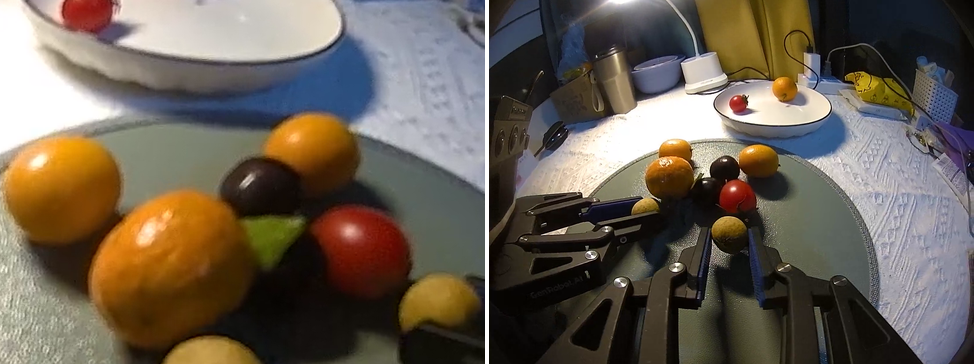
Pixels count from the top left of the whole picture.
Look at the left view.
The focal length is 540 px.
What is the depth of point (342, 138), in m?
0.192
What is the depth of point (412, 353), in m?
0.138
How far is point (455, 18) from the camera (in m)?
0.396
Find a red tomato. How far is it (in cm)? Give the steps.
Position in the image: (361, 251)
Edge pixels: (348, 205), (381, 298)
Size in the image = sqrt((381 - 348)^2 + (298 - 205)^2) = 99 px
Actual size: about 3.1 cm
Depth = focal length * actual size / size in the image = 540 * 3.1 / 99 = 16.9 cm
